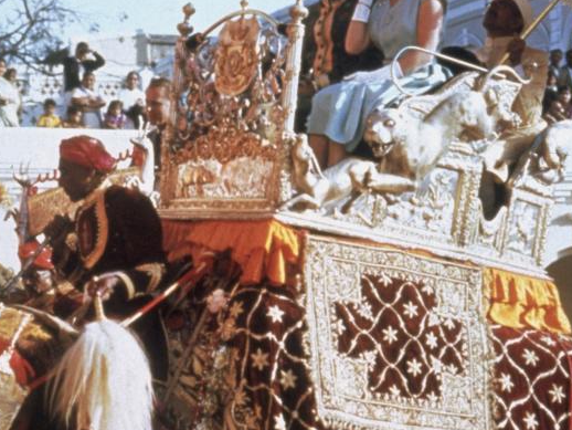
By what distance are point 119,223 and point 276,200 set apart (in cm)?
54

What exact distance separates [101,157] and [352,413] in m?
1.26

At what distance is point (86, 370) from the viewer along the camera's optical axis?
521 centimetres

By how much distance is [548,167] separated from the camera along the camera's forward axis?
7.14 meters

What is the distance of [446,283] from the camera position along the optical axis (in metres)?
6.48

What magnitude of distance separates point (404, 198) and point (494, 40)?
139 cm

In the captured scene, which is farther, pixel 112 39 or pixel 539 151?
pixel 112 39

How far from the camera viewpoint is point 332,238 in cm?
610

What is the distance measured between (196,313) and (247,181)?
0.49 meters

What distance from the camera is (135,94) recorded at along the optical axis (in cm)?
1955

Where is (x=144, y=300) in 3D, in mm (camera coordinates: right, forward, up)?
(-477, 5844, -286)

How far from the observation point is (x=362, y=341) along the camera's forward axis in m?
6.06

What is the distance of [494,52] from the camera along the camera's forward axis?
7486mm

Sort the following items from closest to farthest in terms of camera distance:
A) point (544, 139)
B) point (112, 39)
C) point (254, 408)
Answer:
point (254, 408), point (544, 139), point (112, 39)

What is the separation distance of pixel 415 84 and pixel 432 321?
0.99 metres

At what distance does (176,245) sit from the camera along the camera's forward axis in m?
6.20

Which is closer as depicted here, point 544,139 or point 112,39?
point 544,139

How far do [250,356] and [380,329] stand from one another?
598 mm

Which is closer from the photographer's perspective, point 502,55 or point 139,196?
point 139,196

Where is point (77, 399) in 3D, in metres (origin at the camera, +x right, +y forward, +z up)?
(-0.63, 5.24, -0.56)

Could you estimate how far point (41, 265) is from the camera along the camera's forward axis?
6.19 meters

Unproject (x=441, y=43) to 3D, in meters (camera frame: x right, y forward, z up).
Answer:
(0.64, 7.27, 0.71)

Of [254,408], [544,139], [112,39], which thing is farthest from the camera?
[112,39]
